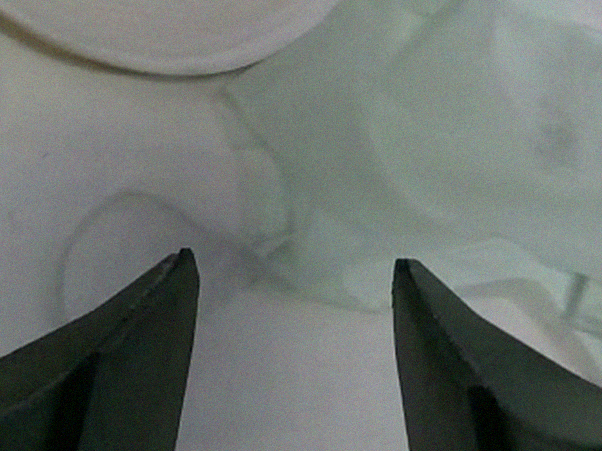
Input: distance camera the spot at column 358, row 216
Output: 10.8 inches
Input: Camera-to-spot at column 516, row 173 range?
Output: 12.1 inches
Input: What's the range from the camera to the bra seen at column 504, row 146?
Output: 11.8 inches
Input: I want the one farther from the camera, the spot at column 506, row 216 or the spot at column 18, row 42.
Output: the spot at column 506, row 216
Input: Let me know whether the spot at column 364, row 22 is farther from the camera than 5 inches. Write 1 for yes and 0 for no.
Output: 1
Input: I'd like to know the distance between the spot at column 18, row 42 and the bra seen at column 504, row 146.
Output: 7.7 inches
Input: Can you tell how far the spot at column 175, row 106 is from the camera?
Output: 9.2 inches
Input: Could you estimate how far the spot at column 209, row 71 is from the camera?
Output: 9.2 inches
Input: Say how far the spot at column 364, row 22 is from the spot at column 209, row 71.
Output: 2.5 inches
